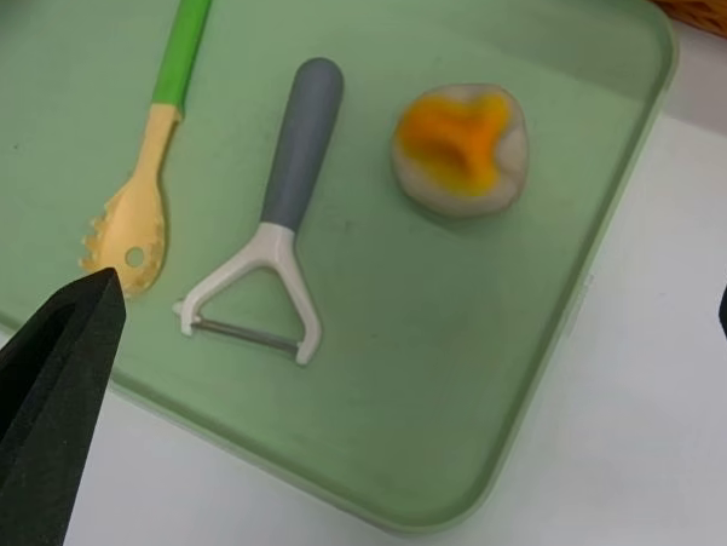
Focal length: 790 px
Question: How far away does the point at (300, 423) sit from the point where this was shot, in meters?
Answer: 0.345 m

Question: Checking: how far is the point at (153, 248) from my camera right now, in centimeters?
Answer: 37.4 cm

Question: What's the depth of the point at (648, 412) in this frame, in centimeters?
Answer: 32.7 cm

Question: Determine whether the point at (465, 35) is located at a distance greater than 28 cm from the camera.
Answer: yes

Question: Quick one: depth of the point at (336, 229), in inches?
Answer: 14.6 in

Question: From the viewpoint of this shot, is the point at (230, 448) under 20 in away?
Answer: yes

